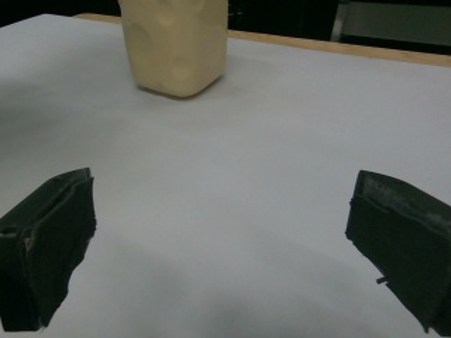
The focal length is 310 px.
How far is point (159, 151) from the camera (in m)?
0.243
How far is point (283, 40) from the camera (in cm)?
47.5
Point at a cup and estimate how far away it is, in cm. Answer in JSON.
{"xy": [178, 47], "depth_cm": 26.5}
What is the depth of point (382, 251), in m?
0.080
